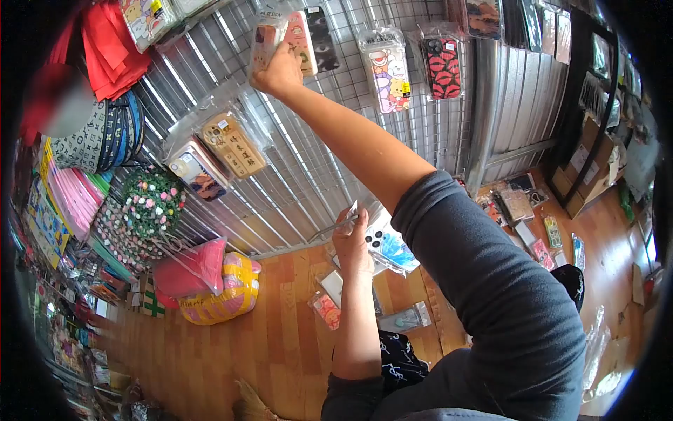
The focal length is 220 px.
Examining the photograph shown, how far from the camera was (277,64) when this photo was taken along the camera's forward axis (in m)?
0.26

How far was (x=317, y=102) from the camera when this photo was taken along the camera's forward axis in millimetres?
257

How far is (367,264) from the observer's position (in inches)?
13.44

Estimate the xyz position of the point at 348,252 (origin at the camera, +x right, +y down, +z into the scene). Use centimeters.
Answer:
(1.3, 6.1, 33.3)

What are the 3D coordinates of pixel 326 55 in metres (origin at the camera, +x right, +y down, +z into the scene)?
(-0.029, -0.346, 0.380)

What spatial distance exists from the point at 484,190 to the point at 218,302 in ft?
4.51

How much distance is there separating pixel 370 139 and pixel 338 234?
179 mm

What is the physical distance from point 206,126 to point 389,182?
39.0cm

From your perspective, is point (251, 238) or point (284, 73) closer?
point (284, 73)

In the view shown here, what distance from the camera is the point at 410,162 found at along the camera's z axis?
21.6cm

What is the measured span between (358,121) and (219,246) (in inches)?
34.78

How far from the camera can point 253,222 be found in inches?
33.93

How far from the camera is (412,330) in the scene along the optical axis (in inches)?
27.83

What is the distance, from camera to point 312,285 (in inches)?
36.74

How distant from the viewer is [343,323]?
315 mm

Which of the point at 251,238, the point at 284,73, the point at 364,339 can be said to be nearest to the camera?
the point at 284,73

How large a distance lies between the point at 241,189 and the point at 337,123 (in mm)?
567

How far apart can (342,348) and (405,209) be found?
244 millimetres

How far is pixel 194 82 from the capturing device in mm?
378

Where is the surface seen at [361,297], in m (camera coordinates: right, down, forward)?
(0.035, 0.133, 0.325)

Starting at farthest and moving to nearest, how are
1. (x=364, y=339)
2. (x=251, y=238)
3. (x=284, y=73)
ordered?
(x=251, y=238)
(x=364, y=339)
(x=284, y=73)

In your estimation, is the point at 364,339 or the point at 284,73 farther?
the point at 364,339
